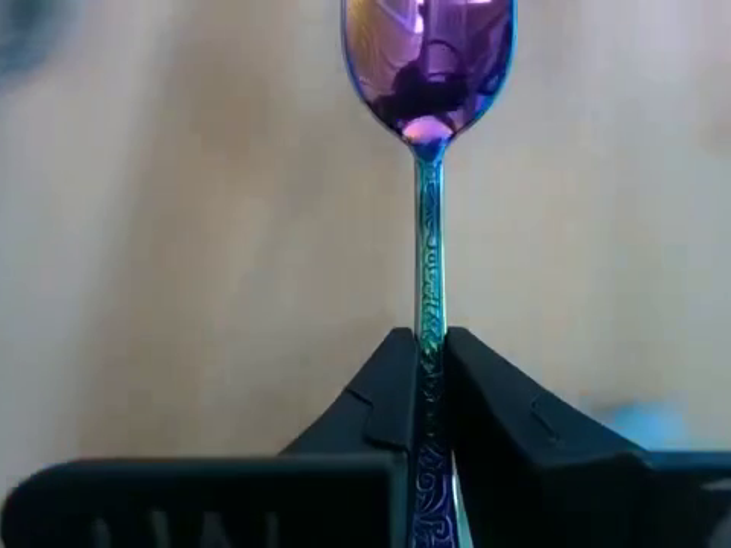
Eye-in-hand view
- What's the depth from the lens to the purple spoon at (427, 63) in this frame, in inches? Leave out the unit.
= 4.2
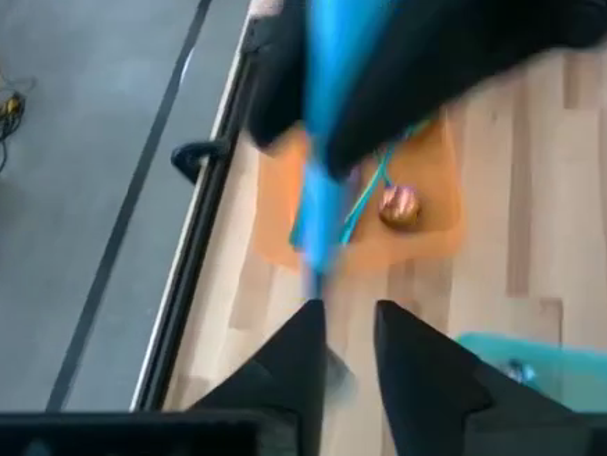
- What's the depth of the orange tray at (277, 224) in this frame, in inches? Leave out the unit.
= 19.6
